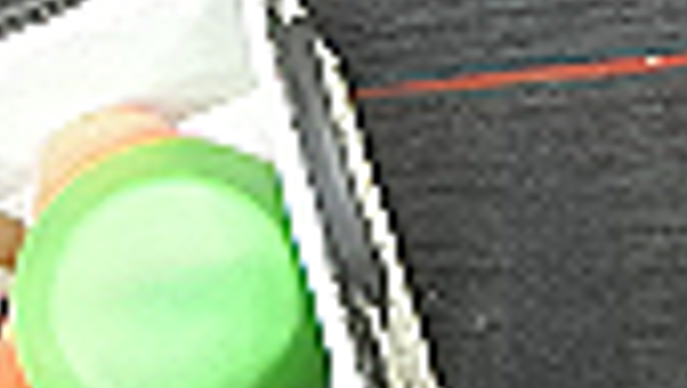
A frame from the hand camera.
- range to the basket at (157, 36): 42.1 centimeters
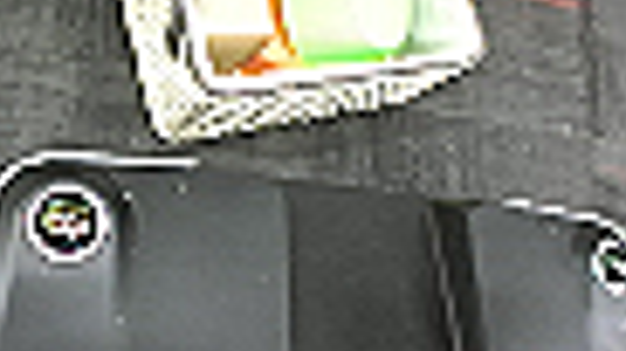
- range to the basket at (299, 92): 70.2 centimeters
